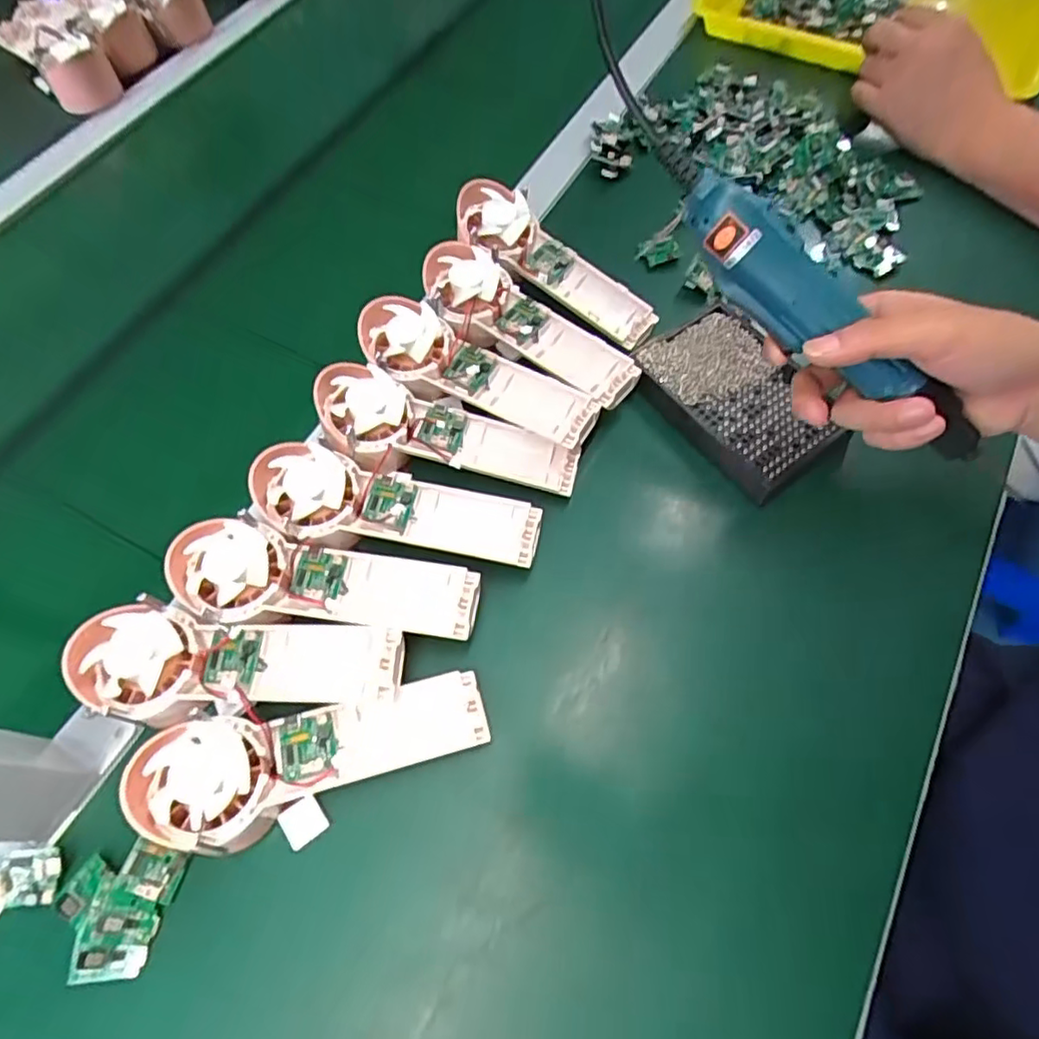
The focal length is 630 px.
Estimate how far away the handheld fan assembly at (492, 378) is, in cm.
44.1
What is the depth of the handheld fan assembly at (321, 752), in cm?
33.1
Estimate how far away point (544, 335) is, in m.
0.438
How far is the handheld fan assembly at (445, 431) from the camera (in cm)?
42.7
